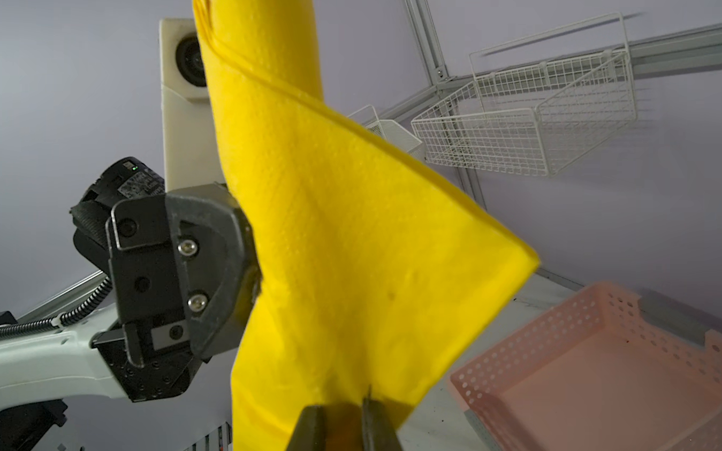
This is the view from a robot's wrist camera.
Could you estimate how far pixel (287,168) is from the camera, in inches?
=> 3.2 inches.
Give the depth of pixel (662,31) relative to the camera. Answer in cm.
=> Roughly 42.0 centimetres from the viewpoint.
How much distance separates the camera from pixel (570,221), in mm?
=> About 680 millimetres.
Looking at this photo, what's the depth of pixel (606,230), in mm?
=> About 622 millimetres.
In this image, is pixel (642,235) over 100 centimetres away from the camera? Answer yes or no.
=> No.
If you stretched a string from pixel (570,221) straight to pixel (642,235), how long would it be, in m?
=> My estimate is 0.120 metres.
